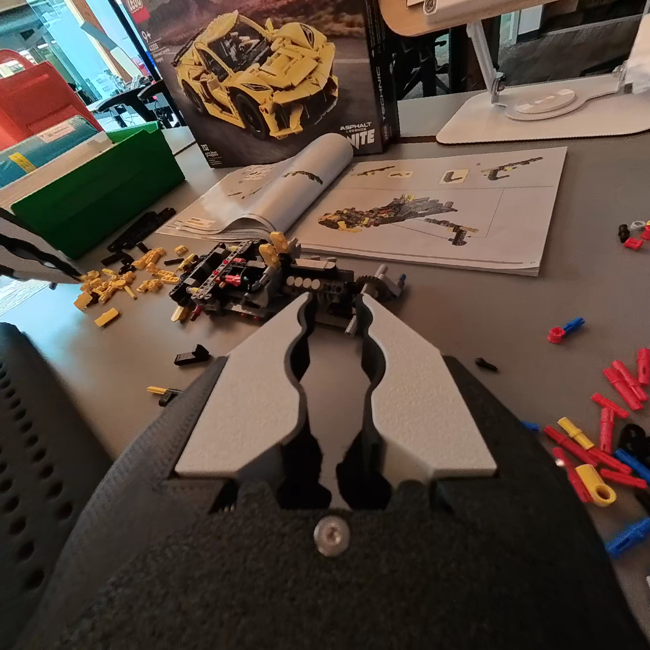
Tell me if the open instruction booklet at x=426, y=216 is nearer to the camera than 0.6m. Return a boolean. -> True
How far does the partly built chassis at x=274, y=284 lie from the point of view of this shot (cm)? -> 24.9
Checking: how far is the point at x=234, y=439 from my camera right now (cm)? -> 7.0
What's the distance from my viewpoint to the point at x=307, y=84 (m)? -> 0.413
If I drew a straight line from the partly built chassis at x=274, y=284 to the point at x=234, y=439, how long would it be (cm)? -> 18.9
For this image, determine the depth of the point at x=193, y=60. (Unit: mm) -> 472
